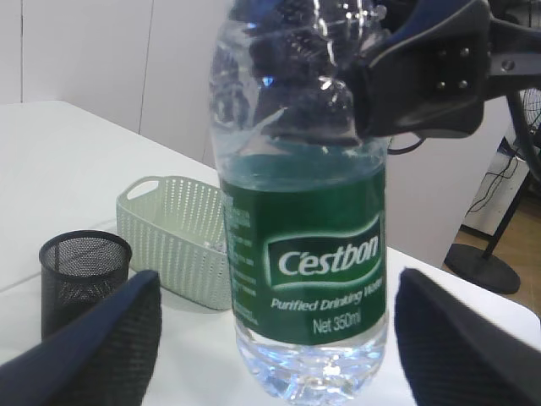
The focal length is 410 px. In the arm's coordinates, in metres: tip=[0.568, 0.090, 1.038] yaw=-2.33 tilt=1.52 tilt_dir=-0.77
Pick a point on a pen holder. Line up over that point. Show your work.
Pen holder: at (80, 280)
Spot straight below the gripper: below the image
Offset right in the image: about -0.132 m
Offset up in the image: about 0.212 m
Image right, in the arm's axes = (cos(yaw), sin(yaw)) = (cos(-2.33), sin(-2.33)) = (-0.688, -0.725)
Image up, in the arm's axes = (-sin(yaw), cos(yaw)) = (0.725, -0.688)
Move = offset right * image right + offset up * image up = -0.132 * (-0.688, -0.725) + 0.212 * (0.725, -0.688) = (0.245, -0.050) m
New position = tip + move = (0.568, 0.090) + (0.245, -0.050) = (0.813, 0.040) m
Distance to move = sqrt(0.245^2 + (-0.050)^2) = 0.250 m
Lined up before moving (within 0.02 m)? 0.250 >= 0.02, so no
